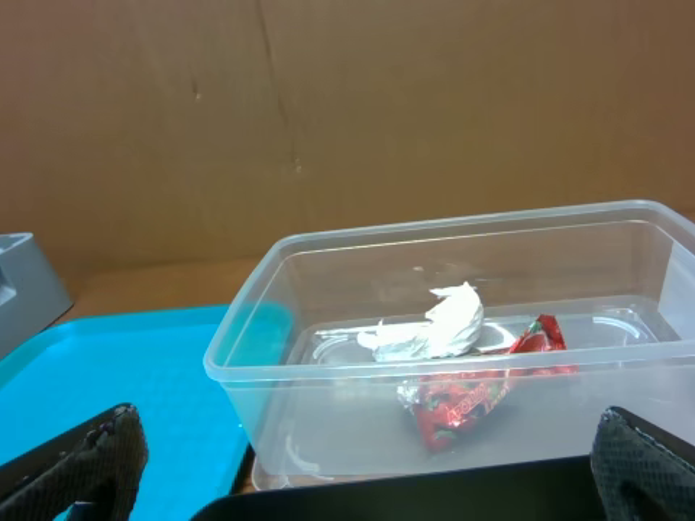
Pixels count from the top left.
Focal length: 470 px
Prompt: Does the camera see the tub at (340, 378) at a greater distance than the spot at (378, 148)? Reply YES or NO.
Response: NO

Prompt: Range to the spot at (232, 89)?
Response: about 57 cm

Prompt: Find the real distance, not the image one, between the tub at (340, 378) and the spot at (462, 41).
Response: about 43 cm

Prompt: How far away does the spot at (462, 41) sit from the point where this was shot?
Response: about 51 cm

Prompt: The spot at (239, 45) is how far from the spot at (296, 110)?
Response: about 10 cm

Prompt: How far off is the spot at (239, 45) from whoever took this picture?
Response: about 55 cm

